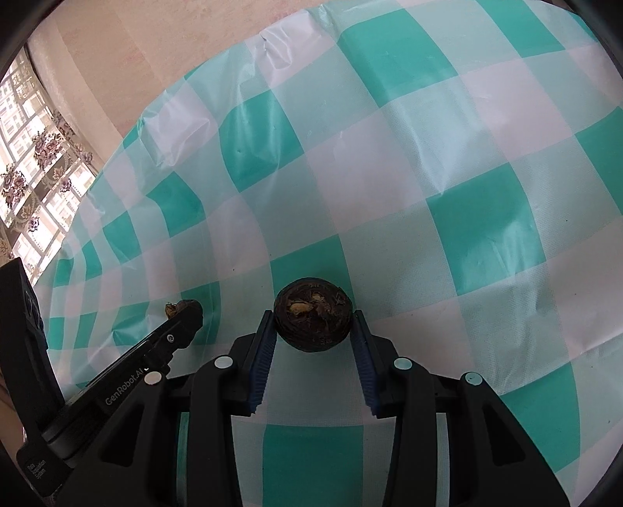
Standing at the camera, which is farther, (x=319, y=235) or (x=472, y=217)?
(x=319, y=235)

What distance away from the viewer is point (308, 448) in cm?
9.5

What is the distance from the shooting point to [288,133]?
14.3 cm

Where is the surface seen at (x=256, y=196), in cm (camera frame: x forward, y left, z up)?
(16.6, 4.1, 4.5)

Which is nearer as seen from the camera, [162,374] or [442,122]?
[162,374]

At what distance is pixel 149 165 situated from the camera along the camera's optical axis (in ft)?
0.56

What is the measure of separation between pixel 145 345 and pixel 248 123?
159 millimetres

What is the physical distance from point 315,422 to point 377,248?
0.10m

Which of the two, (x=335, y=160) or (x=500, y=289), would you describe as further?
(x=335, y=160)

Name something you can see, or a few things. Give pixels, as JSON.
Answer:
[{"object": "window", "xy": [30, 175]}]

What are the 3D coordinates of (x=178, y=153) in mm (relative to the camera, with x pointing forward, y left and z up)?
(164, 113, 88)

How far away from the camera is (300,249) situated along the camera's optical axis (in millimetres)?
161

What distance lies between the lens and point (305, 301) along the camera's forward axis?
113 mm

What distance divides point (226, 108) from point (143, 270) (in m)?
0.20

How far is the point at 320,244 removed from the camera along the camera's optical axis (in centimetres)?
15.3

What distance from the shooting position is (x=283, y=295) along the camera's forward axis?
120mm

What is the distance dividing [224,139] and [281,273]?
0.357ft

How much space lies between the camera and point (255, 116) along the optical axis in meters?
0.14
